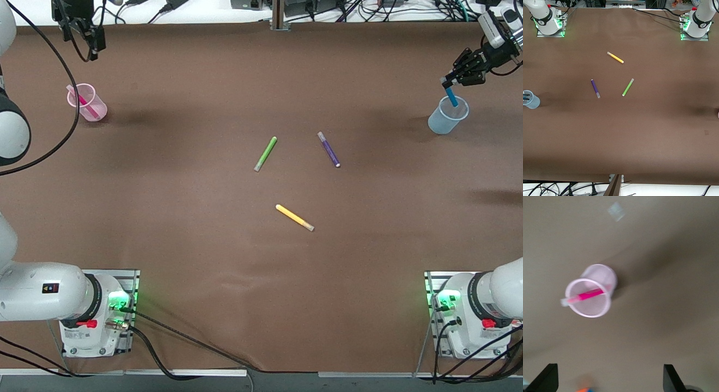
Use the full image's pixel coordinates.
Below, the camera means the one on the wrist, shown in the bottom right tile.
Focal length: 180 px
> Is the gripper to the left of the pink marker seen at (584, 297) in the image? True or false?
False
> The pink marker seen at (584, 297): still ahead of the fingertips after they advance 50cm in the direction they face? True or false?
False
